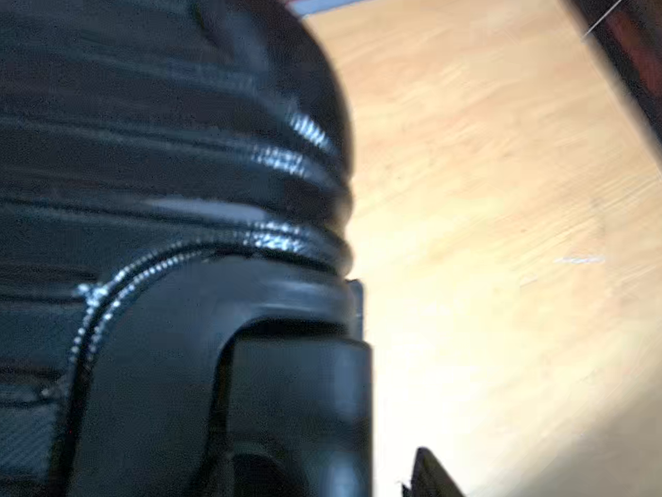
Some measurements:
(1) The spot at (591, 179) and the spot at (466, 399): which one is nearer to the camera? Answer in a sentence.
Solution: The closer one is the spot at (466, 399).
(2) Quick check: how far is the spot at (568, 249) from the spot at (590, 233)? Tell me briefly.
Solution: Best guess: 37 mm.
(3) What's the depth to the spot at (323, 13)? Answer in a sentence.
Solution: The spot at (323, 13) sits about 380 mm away.
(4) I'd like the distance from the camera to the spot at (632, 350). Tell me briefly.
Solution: Around 379 mm.
